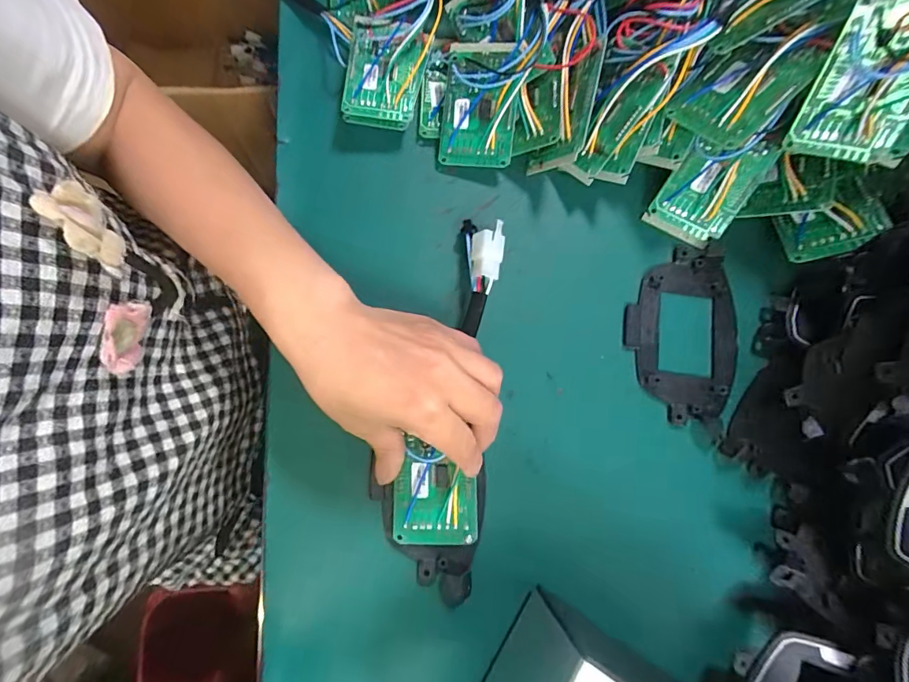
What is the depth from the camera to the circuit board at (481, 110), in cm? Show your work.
Opposite edges: (487, 71), (476, 168)
True size across the line of sight ≈ 6.7 cm
Apparent size = √((487 - 476)² + (168 - 71)²) = 98 px
Focal length ≈ 450 px
Distance from the camera = focal length × true size / apparent size = 450 × 6.7 / 98 = 30.8 cm
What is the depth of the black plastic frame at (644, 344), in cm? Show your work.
Opposite edges: (679, 245), (679, 425)
True size across the line of sight ≈ 11.7 cm
Apparent size = 425 - 245 = 180 px
Distance from the camera = focal length × true size / apparent size = 450 × 11.7 / 180 = 29.2 cm
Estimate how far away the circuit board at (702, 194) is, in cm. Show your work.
Opposite edges: (764, 142), (686, 243)
True size across the line of sight ≈ 8.2 cm
Apparent size = √((764 - 686)² + (243 - 142)²) = 128 px
Distance from the camera = focal length × true size / apparent size = 450 × 8.2 / 128 = 28.8 cm
